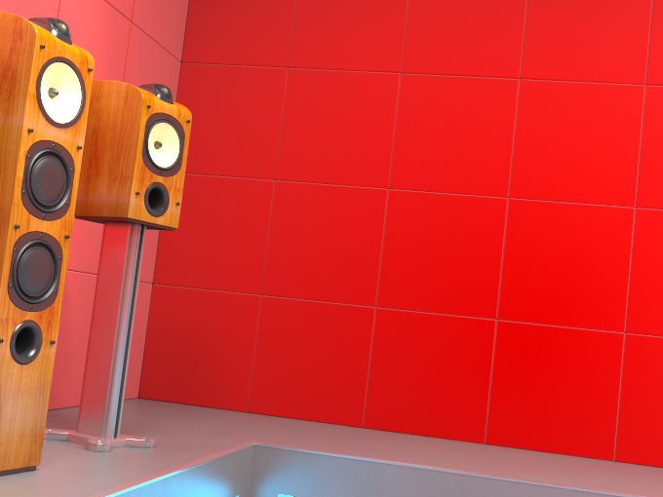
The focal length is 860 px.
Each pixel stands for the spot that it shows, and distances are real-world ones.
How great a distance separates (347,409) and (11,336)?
1875 mm

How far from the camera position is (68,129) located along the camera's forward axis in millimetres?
2049

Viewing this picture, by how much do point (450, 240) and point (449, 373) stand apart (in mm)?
546

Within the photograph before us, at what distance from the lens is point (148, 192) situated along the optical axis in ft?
8.13

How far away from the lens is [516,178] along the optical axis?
138 inches

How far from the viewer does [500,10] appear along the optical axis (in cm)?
361

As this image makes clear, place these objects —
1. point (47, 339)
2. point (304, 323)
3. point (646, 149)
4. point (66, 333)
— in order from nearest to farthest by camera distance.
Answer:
point (47, 339) → point (66, 333) → point (646, 149) → point (304, 323)

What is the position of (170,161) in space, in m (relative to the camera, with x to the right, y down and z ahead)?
(-0.47, -0.26, 2.56)

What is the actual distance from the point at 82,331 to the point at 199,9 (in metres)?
1.57

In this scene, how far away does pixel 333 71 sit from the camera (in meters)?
3.74

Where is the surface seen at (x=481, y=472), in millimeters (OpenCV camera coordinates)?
(471, 704, 2702)

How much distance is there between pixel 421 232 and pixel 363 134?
491mm

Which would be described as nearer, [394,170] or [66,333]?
[66,333]

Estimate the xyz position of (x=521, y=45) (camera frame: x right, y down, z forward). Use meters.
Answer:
(0.79, -0.84, 3.57)

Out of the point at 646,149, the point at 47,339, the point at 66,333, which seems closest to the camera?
the point at 47,339

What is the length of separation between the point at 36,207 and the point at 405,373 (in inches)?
76.2

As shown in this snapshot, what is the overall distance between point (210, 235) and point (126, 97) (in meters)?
1.35

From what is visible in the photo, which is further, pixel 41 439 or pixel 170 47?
pixel 170 47

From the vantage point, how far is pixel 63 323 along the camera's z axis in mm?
3129

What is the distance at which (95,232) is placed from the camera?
3.29 meters

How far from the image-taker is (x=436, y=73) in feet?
11.9

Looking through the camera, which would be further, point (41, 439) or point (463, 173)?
point (463, 173)

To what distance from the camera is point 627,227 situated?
3400 mm
